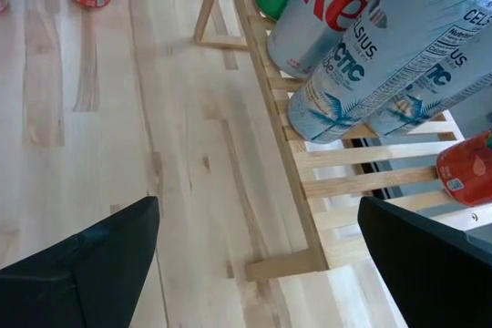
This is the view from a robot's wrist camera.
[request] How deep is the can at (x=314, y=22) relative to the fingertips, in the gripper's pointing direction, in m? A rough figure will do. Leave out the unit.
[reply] 0.16
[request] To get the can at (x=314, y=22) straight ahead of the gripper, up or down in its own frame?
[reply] up
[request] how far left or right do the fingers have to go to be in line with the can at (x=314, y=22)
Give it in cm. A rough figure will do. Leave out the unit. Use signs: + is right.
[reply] +5
